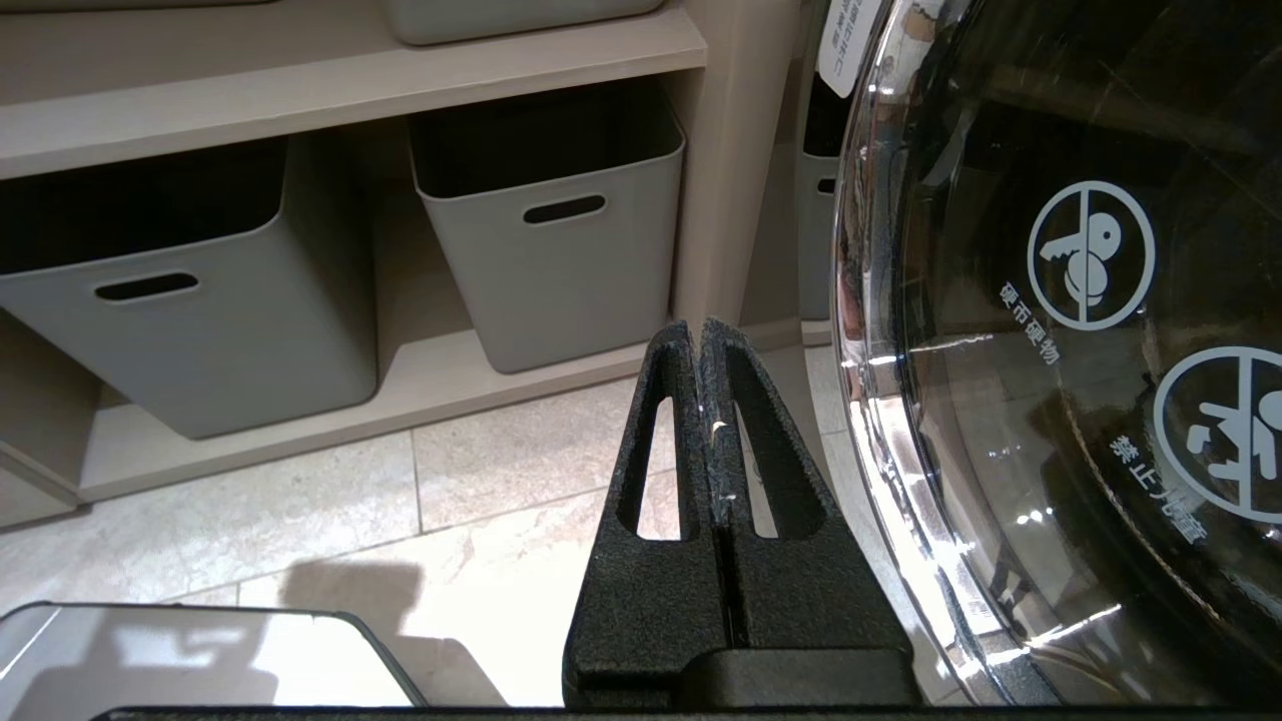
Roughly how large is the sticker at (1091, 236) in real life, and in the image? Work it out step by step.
Physical size: about 5.2 cm
Edge pixels: (1091, 180), (1091, 329)
Size in the image = 329 - 180 = 149 px
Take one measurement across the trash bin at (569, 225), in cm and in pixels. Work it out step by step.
Physical size: about 22.7 cm
Edge pixels: (442, 246), (676, 208)
Size in the image = sqrt((676 - 442)^2 + (246 - 208)^2) = 237 px
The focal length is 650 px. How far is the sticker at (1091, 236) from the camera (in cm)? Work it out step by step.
Depth = focal length * physical size / size in the image = 650 * 5.2 / 149 = 22.7 cm
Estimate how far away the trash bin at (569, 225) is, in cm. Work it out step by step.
Depth = focal length * physical size / size in the image = 650 * 22.7 / 237 = 62.3 cm
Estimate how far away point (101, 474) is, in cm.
71.9
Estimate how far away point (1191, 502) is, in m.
0.207
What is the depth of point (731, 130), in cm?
51.6
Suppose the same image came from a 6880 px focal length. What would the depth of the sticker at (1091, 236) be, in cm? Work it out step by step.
Depth = focal length * physical size / size in the image = 6880 * 5.2 / 149 = 240.1 cm
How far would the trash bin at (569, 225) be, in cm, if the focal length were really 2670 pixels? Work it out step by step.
Depth = focal length * physical size / size in the image = 2670 * 22.7 / 237 = 255.7 cm
